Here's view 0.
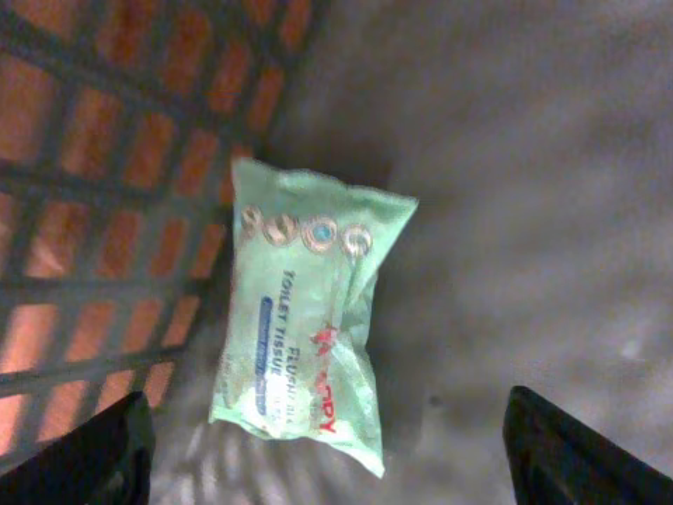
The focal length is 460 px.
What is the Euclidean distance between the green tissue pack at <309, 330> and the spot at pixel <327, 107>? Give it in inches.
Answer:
I'd say 4.0 inches.
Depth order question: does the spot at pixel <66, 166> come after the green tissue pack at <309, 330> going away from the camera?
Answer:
no
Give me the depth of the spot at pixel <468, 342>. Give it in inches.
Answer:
About 7.3 inches from the camera.
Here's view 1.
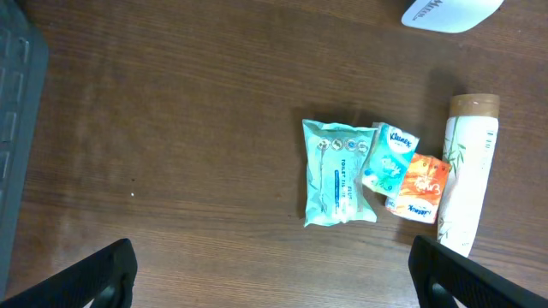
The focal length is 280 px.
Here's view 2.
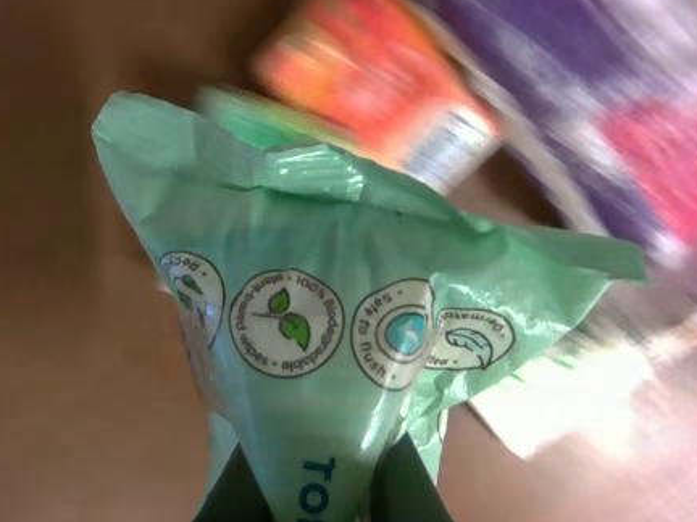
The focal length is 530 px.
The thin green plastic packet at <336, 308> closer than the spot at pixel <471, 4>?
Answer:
yes
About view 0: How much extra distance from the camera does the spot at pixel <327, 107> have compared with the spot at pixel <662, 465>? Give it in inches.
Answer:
The gap is 1.8 inches.
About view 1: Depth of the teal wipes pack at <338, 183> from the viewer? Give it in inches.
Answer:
12.2 inches from the camera.
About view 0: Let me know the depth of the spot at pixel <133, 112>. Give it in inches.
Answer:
Estimated at 5.7 inches.
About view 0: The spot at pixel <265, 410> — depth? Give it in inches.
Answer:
7.0 inches from the camera.
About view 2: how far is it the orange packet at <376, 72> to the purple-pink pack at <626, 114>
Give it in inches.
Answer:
The distance is about 3.2 inches.
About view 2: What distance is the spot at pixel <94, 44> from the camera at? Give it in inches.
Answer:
About 7.3 inches.
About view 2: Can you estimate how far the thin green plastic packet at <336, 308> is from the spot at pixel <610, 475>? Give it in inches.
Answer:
I'd say 10.5 inches.
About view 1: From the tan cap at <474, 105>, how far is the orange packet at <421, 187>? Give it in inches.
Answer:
About 4.3 inches apart.
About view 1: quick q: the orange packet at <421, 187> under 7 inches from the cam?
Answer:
no
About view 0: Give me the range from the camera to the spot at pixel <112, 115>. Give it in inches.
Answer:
That's 5.5 inches.
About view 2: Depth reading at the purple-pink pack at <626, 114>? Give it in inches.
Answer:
It's 6.7 inches away.
